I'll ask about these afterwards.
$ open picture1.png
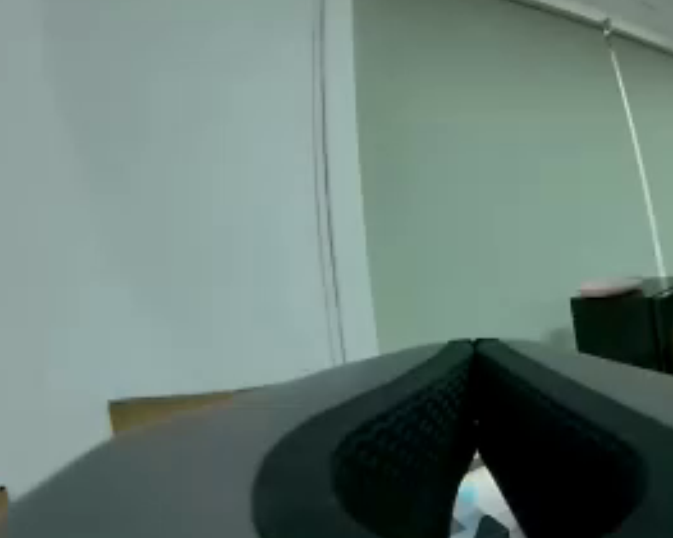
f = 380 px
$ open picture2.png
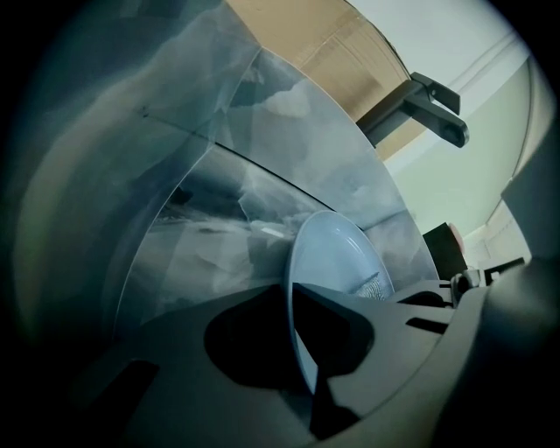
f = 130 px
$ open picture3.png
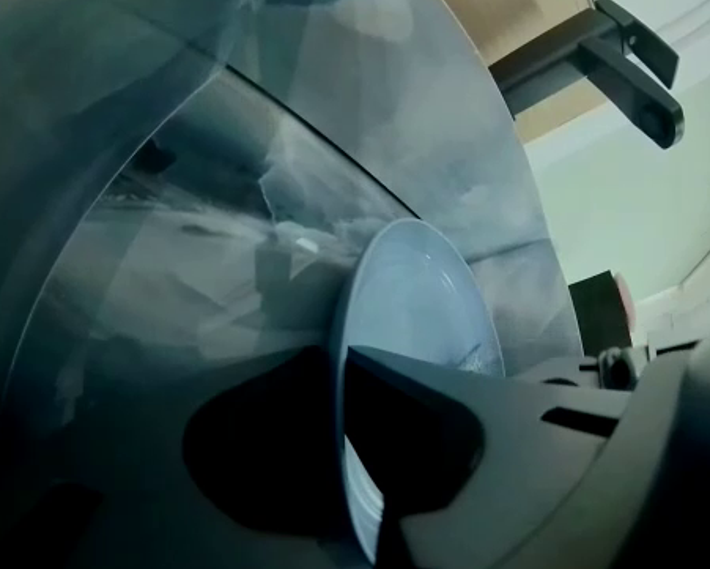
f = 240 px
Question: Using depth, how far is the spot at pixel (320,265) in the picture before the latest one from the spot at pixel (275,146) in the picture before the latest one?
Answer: 16.3 centimeters

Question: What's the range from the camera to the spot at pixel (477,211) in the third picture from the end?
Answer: 142.8 centimeters

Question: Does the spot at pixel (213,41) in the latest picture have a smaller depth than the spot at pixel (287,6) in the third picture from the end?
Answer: yes

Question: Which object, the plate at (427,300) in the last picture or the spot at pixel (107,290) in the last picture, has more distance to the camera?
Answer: the plate at (427,300) in the last picture

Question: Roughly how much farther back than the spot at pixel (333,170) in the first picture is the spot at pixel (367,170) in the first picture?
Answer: 21.5 centimeters

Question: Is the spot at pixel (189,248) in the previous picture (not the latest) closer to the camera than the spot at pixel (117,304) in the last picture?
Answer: no

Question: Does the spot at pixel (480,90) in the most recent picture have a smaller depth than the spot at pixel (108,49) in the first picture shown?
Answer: yes

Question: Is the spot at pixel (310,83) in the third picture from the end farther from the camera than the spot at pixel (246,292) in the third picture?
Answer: yes

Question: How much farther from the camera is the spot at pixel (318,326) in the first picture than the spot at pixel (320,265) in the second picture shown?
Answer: 95.0 centimeters

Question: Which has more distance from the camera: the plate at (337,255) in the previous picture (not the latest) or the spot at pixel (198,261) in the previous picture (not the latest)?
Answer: the plate at (337,255) in the previous picture (not the latest)

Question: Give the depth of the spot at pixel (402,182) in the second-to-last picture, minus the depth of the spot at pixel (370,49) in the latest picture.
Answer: 24.4 centimeters

